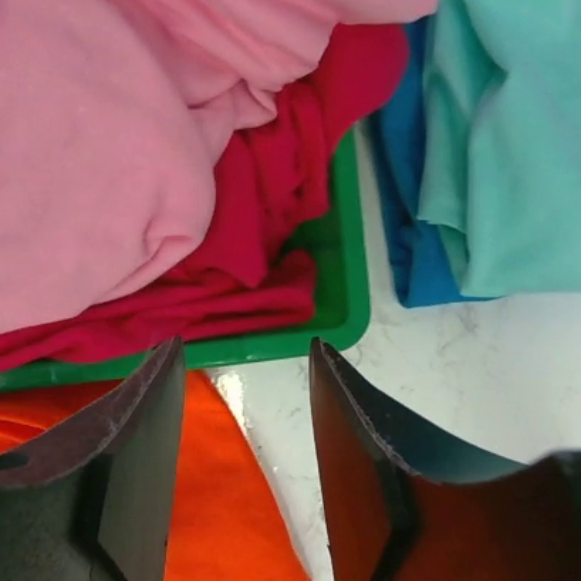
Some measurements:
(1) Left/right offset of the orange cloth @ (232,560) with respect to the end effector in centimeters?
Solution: 0.9 centimeters left.
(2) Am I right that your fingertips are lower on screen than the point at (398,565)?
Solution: No.
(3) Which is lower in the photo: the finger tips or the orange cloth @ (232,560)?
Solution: The orange cloth @ (232,560).
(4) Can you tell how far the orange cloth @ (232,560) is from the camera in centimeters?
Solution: 30.2 centimeters.
